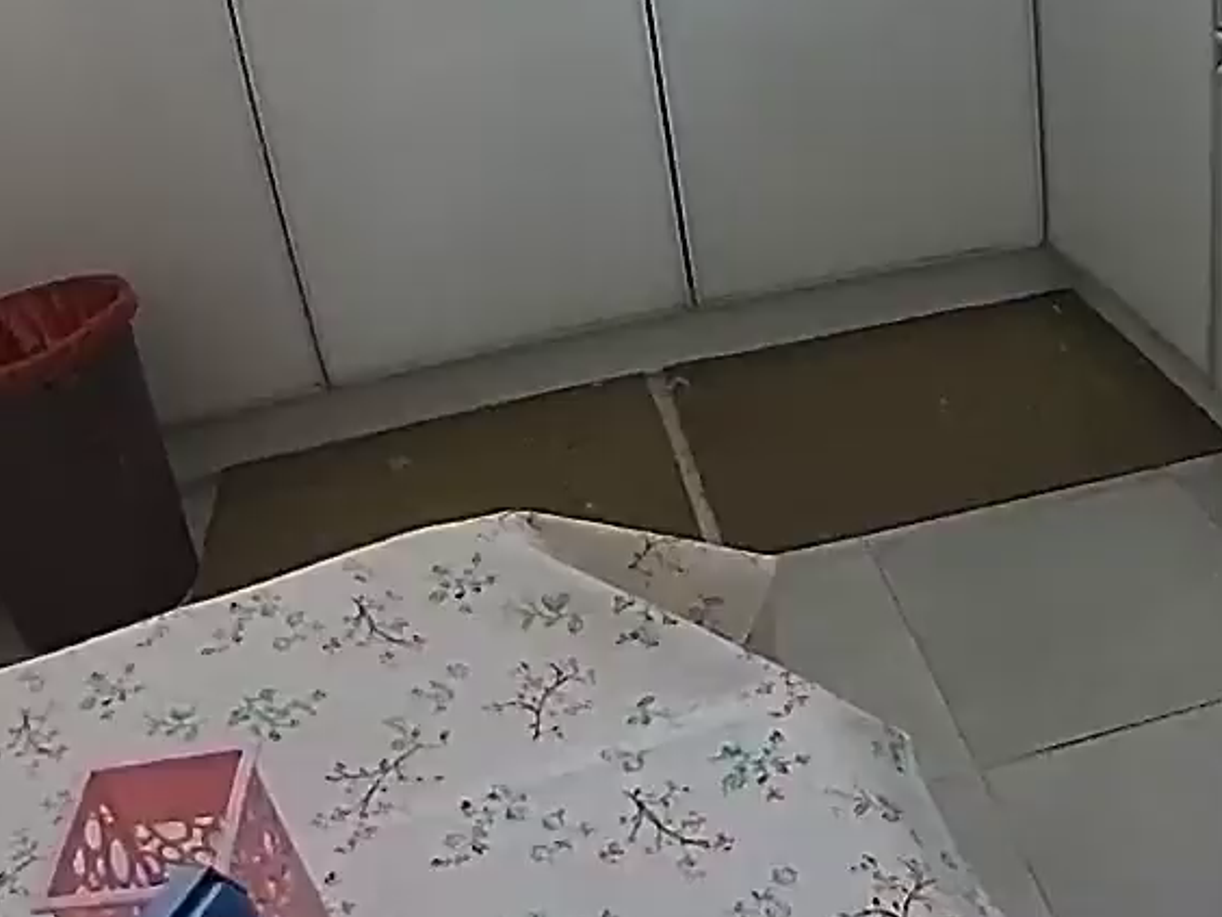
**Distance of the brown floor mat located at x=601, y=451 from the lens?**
Approximately 1330 mm.

